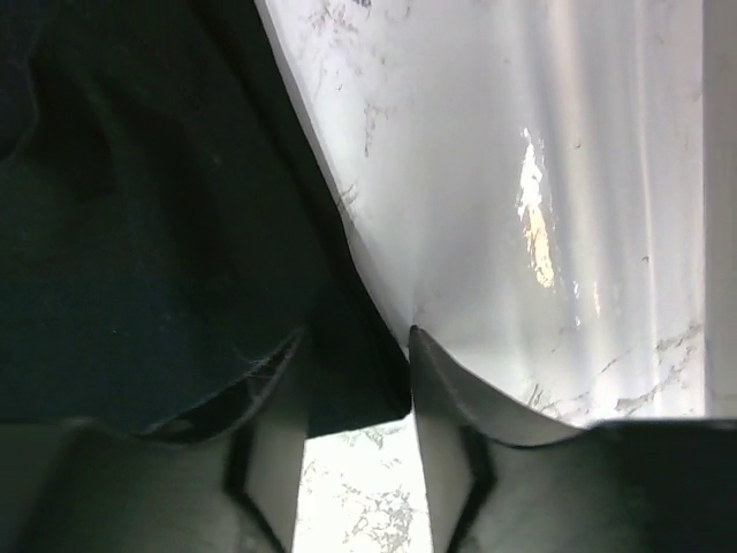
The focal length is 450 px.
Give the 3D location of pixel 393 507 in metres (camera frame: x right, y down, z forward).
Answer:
(0.011, 0.095, 0.185)

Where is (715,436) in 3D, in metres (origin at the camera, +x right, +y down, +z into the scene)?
(0.026, 0.012, 0.033)

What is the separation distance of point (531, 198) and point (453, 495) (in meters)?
0.084

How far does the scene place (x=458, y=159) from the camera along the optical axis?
0.126 metres

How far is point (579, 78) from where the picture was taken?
0.112 metres

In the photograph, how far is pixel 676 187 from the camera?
0.118m

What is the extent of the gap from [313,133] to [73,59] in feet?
0.239

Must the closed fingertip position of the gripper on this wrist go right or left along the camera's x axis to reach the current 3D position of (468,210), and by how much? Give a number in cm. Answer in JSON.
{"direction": "right", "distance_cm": 3.1}

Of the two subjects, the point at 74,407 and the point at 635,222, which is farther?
the point at 74,407

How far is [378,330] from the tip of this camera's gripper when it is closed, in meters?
0.007

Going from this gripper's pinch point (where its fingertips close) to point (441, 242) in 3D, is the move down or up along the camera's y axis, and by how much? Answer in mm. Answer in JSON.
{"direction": "up", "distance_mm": 31}

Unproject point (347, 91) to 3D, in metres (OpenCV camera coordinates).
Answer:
(-0.005, -0.051, 0.124)

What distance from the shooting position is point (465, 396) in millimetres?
89

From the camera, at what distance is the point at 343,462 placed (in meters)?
0.180

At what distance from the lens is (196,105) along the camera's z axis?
12.8cm

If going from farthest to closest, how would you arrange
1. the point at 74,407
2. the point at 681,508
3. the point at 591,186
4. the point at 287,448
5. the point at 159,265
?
the point at 74,407 → the point at 159,265 → the point at 591,186 → the point at 287,448 → the point at 681,508

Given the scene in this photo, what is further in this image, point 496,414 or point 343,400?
point 343,400

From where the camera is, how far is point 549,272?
134 millimetres

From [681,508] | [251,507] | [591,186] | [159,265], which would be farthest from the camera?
[159,265]

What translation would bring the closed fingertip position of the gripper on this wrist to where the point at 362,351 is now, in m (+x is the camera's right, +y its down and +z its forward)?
(0.001, 0.004, 0.003)

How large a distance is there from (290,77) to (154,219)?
6.3 centimetres

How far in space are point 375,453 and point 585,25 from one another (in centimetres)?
15.4

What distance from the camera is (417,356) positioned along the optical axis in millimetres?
125

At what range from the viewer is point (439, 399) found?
3.59 inches

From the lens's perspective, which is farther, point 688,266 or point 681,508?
point 688,266

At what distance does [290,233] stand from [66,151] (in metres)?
0.077
